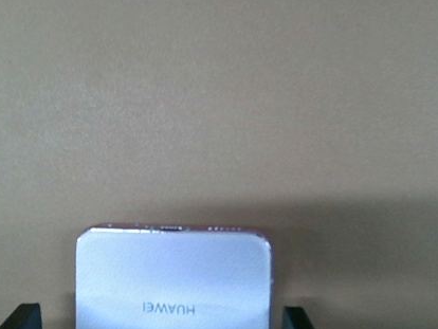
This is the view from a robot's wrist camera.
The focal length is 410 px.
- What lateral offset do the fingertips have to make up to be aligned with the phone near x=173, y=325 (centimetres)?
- Right 0.3 cm
